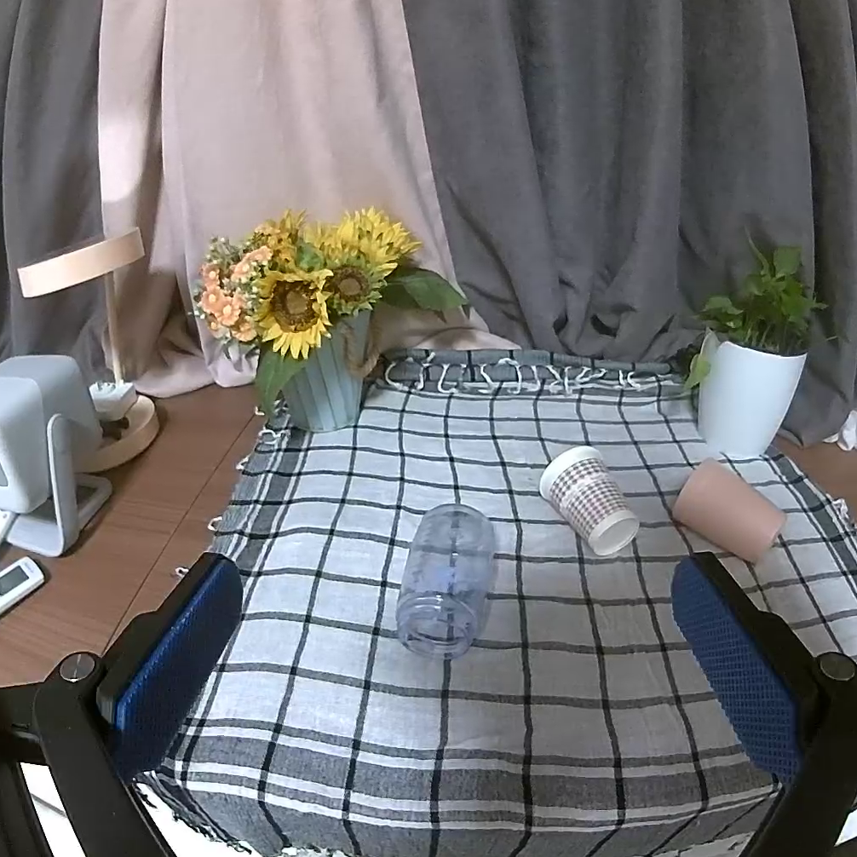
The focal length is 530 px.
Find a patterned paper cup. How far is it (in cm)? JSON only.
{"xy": [578, 485], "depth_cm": 48.1}
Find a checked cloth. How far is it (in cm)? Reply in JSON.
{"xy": [578, 739], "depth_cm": 30.5}
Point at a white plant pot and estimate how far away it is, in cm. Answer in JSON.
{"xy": [749, 388], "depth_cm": 55.8}
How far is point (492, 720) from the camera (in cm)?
32.3
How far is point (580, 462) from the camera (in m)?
0.495
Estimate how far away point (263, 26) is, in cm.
51.4
